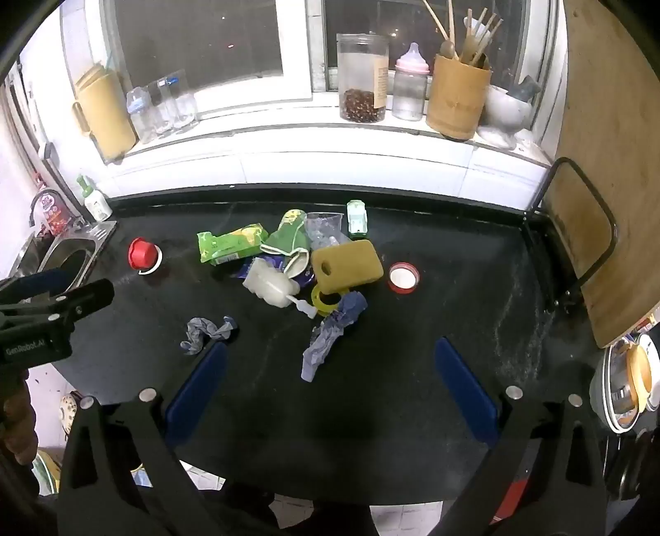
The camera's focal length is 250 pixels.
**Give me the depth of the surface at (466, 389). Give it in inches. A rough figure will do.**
The surface at (466, 389) sits about 3 in away.

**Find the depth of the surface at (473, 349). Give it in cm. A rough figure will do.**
Somewhere near 32 cm.

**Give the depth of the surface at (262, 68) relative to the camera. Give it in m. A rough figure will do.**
Looks like 0.36 m.

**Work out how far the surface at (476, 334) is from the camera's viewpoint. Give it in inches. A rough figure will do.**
13 in, roughly.

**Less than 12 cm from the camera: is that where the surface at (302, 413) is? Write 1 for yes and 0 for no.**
0

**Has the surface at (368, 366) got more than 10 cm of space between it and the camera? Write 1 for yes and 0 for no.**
1

